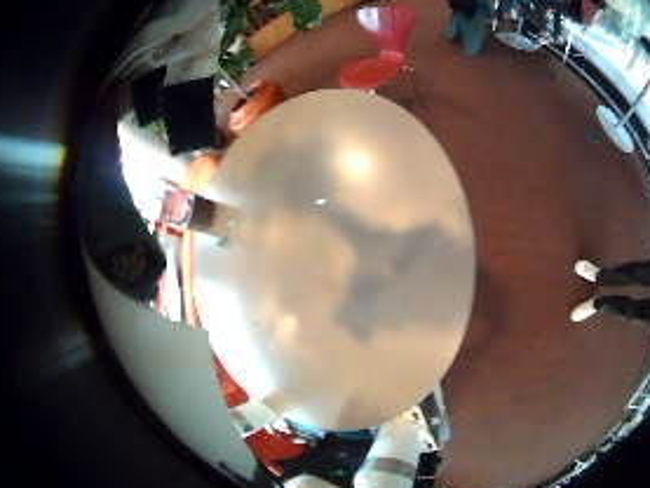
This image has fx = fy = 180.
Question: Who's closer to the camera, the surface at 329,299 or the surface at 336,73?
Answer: surface at 329,299

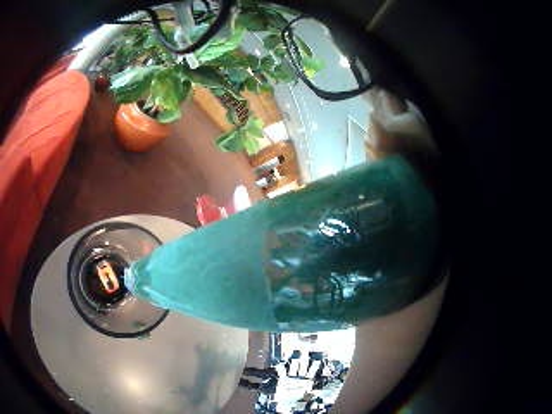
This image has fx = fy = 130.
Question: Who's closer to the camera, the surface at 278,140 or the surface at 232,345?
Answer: surface at 232,345

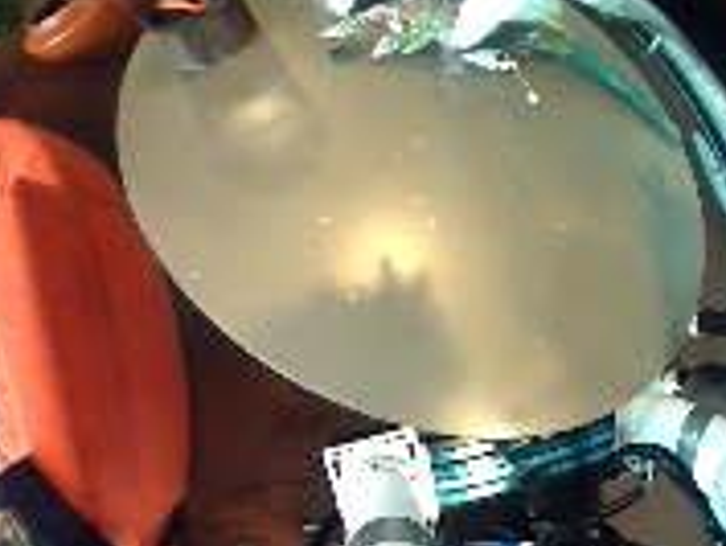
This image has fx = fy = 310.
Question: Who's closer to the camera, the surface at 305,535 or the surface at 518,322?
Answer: surface at 518,322

